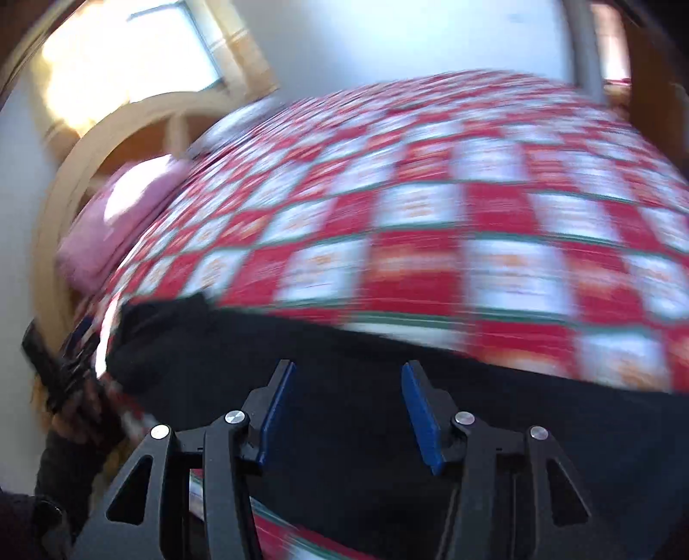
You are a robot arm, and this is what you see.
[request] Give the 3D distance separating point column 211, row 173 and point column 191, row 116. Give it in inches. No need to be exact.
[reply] Around 33 inches
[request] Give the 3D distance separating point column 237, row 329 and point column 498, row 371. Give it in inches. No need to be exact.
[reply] Around 9 inches
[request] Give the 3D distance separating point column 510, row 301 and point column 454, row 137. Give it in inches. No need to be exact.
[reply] Around 14 inches
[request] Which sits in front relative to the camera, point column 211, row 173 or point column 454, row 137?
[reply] Point column 454, row 137
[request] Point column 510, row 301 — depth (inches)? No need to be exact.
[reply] Around 7 inches
